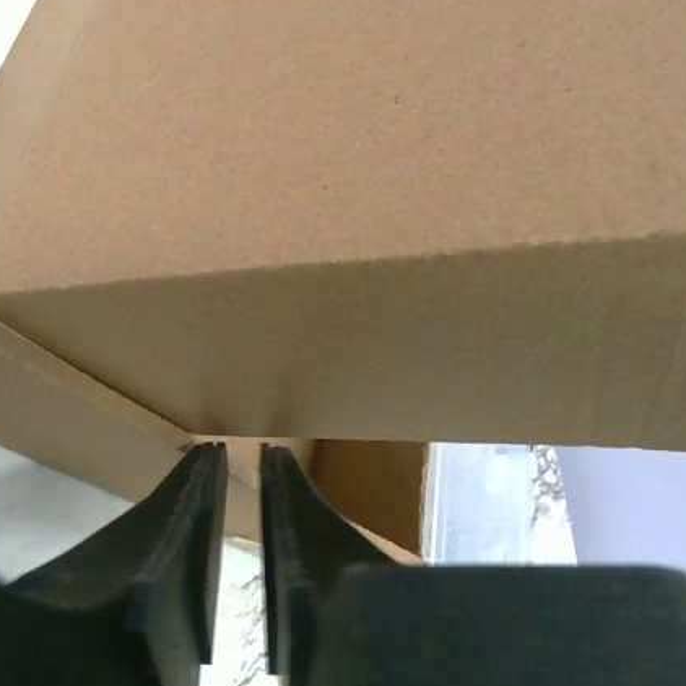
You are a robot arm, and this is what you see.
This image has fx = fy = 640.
Query: How much left-right adjustment before the fingers are lined up with the box at 360,210, in cm?
Result: 1.9 centimetres right
Query: Where along the depth axis is the box at 360,210, counting from the camera, in cm?
Result: 8.5 centimetres
